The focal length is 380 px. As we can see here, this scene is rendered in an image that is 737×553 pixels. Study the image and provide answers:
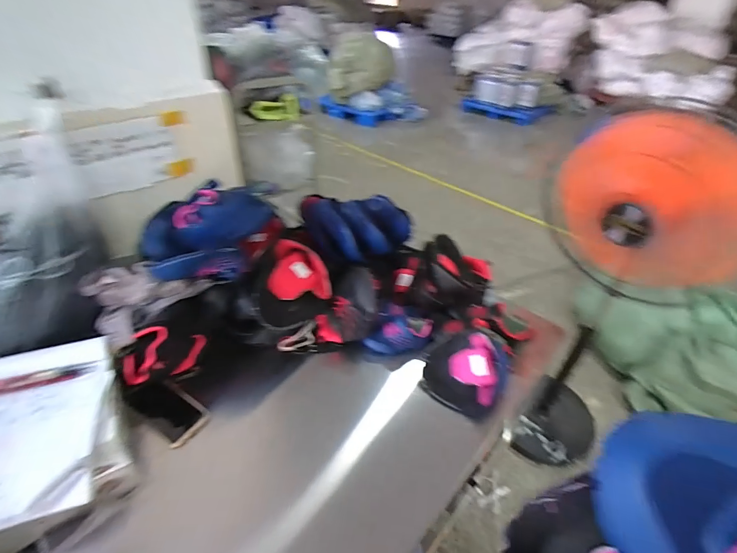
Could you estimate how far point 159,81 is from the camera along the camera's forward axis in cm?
77.4

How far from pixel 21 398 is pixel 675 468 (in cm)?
82.9

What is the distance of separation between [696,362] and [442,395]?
1396mm

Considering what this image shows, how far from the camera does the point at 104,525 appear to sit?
62.4cm

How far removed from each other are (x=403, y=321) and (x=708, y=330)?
62.78 inches

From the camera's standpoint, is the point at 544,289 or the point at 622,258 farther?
the point at 544,289

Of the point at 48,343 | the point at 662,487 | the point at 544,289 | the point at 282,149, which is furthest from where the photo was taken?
the point at 544,289

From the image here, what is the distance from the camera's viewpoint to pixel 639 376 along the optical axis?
163.4cm

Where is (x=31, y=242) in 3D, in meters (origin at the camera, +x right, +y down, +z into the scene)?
(-0.558, -0.056, 0.622)

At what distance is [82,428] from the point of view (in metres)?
0.65

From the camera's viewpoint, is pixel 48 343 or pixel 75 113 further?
pixel 48 343

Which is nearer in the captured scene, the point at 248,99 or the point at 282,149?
the point at 248,99

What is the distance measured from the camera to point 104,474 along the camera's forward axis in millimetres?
614

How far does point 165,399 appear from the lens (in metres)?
0.76

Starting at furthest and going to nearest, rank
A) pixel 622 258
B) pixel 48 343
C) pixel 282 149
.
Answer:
pixel 282 149 → pixel 622 258 → pixel 48 343

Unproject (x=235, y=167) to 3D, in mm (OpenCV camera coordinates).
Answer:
(-339, -279, 958)

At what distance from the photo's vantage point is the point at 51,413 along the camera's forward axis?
62.8cm

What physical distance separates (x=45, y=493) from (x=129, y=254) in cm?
46.1

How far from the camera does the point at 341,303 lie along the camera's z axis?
85.5 centimetres

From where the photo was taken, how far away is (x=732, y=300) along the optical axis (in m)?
1.64

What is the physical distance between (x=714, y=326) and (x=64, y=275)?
7.391 feet

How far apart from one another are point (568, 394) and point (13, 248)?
1.78 metres

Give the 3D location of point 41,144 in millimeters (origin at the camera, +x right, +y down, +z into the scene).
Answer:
(-565, -228, 648)
